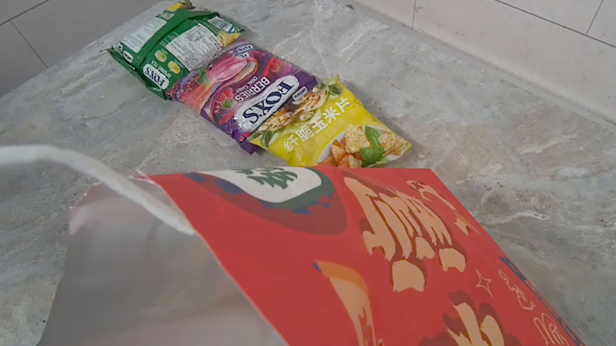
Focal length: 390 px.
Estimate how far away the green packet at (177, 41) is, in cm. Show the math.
True size ≈ 14.5 cm
Opposite edges: (135, 73), (217, 12)
Size in pixels = √((217 − 135)² + (73 − 12)²) = 102 px
Distance from the camera = focal length × true size ÷ size in pixels = 390 × 14.5 ÷ 102 = 55.4 cm
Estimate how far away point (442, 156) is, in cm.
47.0
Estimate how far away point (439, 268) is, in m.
0.164
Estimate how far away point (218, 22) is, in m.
0.595
